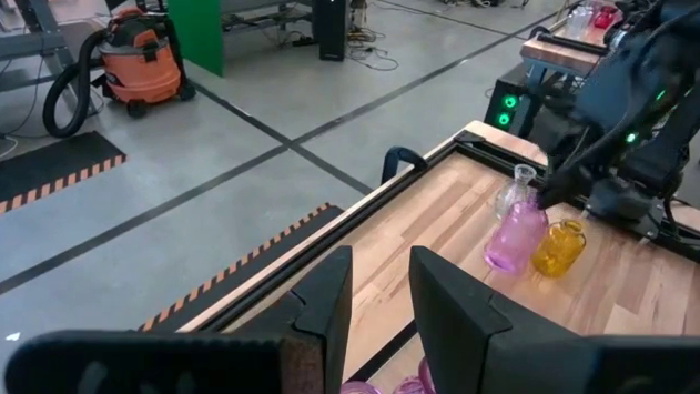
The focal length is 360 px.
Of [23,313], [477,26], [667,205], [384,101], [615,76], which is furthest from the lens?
[477,26]

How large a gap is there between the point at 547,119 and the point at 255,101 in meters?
2.739

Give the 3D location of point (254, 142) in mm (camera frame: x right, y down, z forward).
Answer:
(-645, -367, 2436)

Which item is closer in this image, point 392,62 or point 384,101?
point 384,101

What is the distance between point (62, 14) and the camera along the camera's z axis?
3.530 metres

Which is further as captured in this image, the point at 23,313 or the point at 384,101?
the point at 384,101

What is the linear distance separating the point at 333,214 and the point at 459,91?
1.999 meters

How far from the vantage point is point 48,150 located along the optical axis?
2234mm

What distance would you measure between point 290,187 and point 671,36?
1.894 m

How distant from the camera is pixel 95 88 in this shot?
265.5cm

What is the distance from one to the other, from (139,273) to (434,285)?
180.9cm

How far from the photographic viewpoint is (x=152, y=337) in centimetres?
3.5

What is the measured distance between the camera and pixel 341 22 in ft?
11.234

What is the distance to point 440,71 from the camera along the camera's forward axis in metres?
3.598

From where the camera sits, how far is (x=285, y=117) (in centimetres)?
272.9

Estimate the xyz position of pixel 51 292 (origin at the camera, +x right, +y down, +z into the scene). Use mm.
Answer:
(-1246, 399, 1490)

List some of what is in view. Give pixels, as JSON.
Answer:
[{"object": "clear vase", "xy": [509, 193]}]

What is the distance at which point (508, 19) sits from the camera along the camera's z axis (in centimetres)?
519.3
